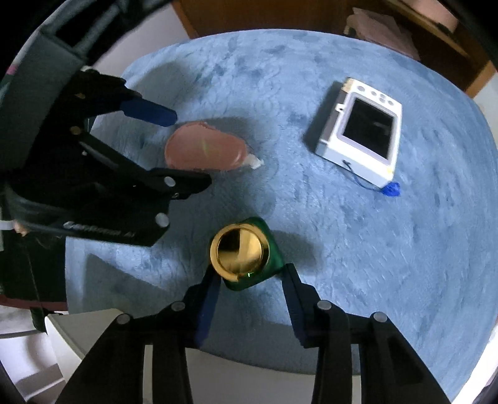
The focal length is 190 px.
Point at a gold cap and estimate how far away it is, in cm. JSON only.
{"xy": [239, 251], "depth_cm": 8.9}
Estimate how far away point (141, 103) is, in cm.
11.4
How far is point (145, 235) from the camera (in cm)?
7.6
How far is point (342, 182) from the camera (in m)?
0.128
